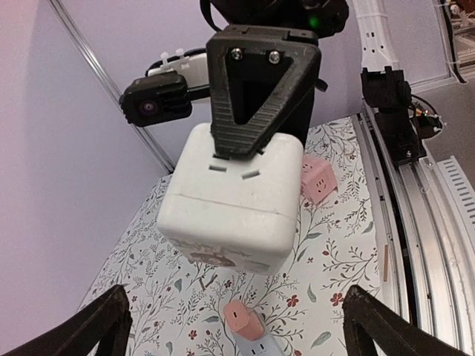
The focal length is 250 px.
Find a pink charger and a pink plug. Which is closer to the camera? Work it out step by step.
Pink charger: at (319, 179), depth: about 41.9 cm
Pink plug: at (243, 320), depth: about 25.6 cm
Comparison: 25.6 < 41.9
Closer to the camera: pink plug
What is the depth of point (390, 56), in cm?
34.0
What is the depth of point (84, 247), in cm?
62.1
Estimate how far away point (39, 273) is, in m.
0.48
